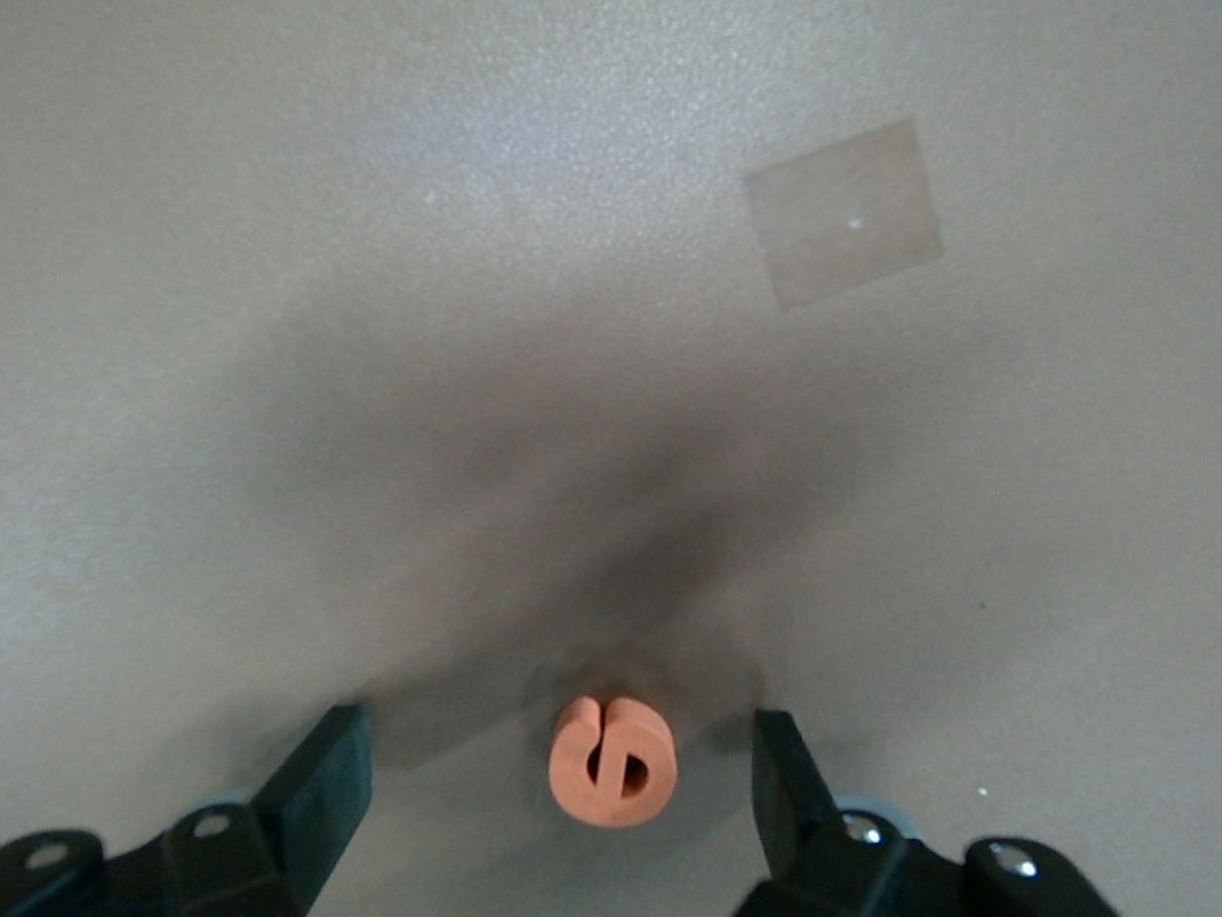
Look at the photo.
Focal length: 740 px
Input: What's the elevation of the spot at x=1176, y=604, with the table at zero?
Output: Its height is 0 mm.
